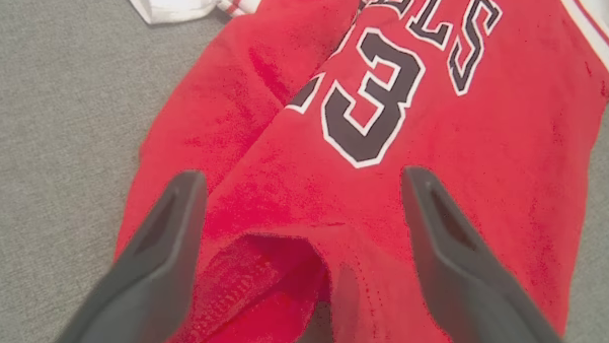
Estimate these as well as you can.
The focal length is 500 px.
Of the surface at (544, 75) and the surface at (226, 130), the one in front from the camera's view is the surface at (226, 130).
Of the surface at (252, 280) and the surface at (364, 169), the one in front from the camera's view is the surface at (252, 280).
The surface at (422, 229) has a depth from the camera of 90 mm.
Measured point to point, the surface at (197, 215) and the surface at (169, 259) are 14 mm apart.
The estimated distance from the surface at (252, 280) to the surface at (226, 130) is 80 mm.
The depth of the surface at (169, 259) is 81 mm.
